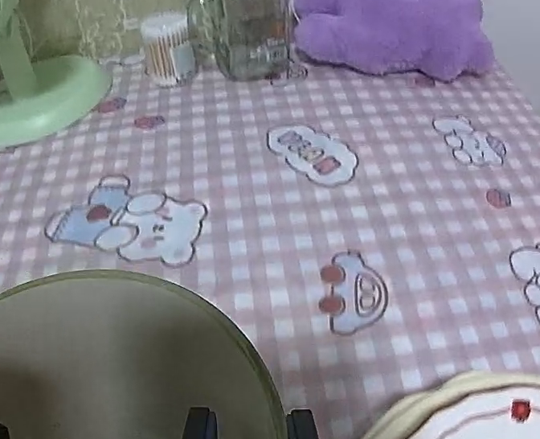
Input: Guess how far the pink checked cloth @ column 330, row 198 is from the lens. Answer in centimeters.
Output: 40.1 centimeters
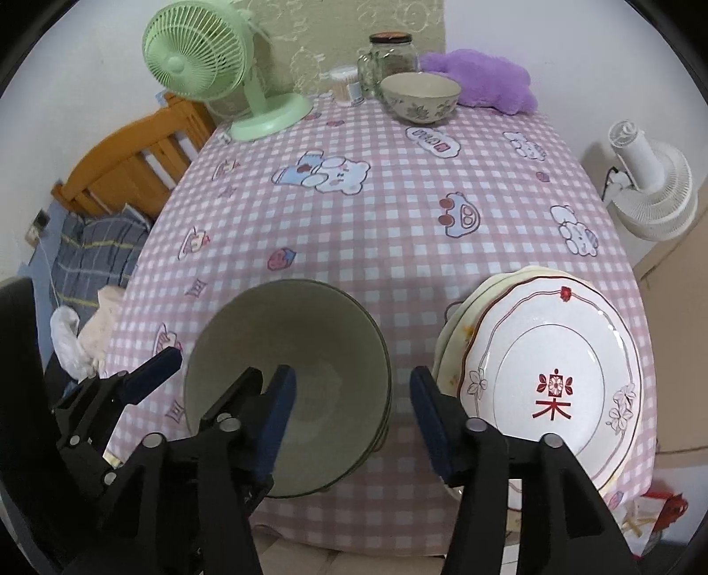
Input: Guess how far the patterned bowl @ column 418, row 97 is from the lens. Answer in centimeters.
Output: 28.2 centimeters
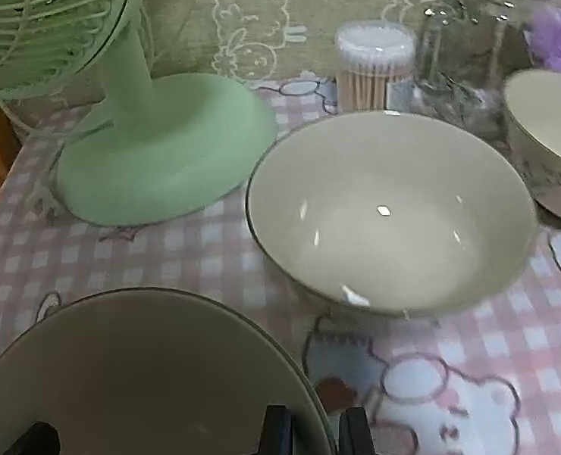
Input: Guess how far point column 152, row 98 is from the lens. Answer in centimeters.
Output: 32.3 centimeters
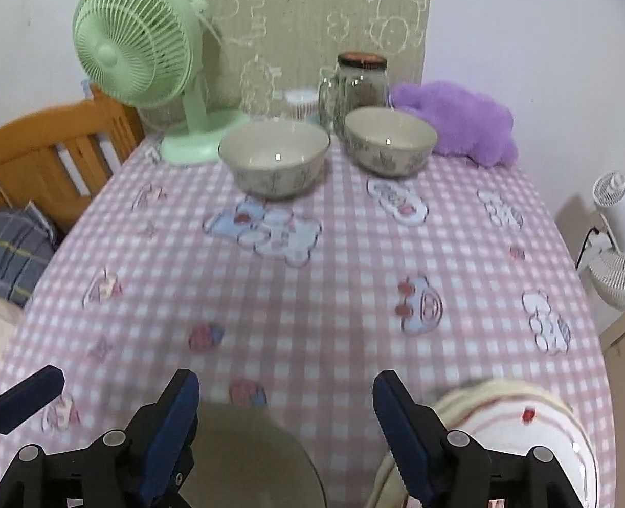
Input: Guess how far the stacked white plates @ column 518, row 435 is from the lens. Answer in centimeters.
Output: 16.4 centimeters
